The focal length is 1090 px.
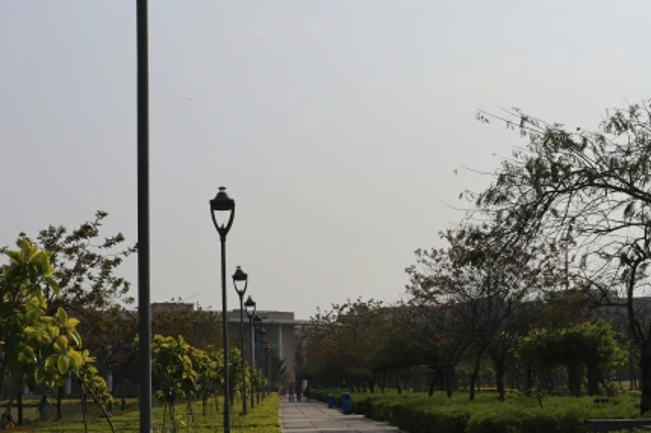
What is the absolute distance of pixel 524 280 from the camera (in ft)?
119

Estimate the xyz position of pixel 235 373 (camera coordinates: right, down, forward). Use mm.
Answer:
(-3583, 6239, 43232)

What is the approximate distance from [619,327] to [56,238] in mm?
26278

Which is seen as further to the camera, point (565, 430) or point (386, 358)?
point (386, 358)

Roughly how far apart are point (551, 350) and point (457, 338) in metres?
4.00

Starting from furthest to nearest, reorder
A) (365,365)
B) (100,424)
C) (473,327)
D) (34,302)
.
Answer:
(365,365)
(473,327)
(100,424)
(34,302)

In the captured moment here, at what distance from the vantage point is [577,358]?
42.0 metres

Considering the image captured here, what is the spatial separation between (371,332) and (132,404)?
1684 cm

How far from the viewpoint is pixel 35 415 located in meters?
50.4

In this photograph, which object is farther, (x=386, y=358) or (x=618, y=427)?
(x=386, y=358)

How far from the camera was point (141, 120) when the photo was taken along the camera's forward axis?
28.7 ft

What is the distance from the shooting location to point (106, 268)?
38.2 meters

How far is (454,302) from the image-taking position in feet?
127

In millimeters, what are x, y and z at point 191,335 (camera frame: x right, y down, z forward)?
(-7338, 6518, 59577)

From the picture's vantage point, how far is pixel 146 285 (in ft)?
28.0

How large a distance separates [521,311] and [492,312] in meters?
2.99

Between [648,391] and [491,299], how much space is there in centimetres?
1437

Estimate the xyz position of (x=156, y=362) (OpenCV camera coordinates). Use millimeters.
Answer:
(-3886, 3367, 25038)

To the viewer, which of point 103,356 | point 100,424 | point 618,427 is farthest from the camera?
point 103,356

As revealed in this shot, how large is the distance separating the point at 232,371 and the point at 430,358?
9.53m

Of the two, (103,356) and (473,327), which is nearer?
(473,327)

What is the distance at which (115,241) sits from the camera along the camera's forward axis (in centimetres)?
3875

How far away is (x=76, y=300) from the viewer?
122ft
